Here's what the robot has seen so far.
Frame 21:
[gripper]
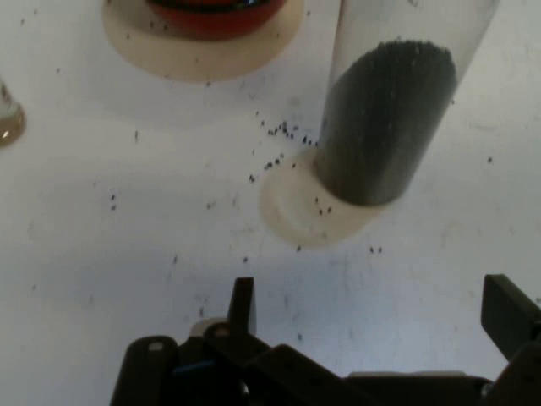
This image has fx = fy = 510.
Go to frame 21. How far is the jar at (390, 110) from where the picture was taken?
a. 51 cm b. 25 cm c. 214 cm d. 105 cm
b
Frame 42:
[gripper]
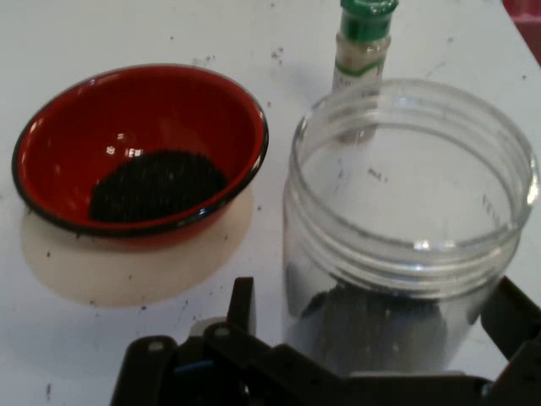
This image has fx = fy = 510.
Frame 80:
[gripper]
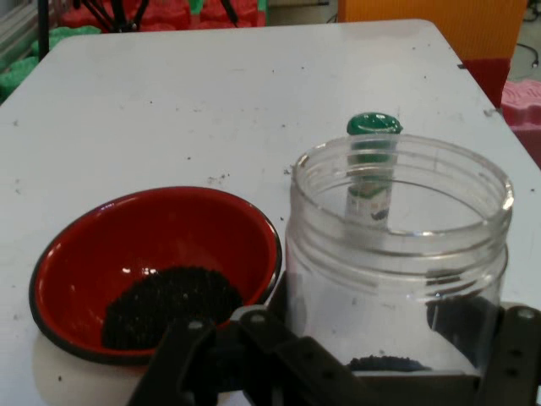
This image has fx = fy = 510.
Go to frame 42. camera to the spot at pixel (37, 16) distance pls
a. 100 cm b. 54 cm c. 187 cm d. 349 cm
b
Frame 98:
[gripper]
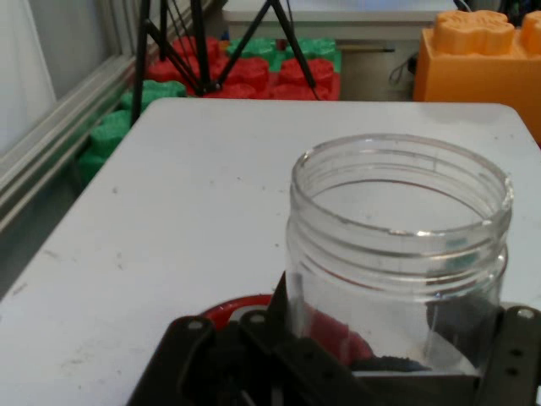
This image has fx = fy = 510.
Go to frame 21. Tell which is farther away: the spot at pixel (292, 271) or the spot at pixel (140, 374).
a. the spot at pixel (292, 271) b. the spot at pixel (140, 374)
a
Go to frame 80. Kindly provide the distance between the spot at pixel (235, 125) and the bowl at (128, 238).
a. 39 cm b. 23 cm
b
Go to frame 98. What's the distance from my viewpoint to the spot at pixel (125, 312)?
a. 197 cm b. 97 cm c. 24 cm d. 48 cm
d
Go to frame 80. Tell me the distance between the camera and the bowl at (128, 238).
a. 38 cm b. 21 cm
a
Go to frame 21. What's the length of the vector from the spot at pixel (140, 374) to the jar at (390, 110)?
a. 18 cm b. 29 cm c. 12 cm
a
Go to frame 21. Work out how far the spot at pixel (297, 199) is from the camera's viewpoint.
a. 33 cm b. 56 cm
a
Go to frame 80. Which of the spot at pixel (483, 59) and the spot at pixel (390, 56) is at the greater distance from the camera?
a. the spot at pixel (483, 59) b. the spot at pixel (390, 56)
a
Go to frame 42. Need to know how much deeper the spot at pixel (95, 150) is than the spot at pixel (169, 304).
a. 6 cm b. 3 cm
a
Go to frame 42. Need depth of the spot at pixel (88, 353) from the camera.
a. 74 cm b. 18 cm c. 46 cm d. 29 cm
d
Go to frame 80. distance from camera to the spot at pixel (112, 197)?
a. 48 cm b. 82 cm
a
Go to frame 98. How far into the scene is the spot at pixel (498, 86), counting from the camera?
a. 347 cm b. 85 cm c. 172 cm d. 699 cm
b
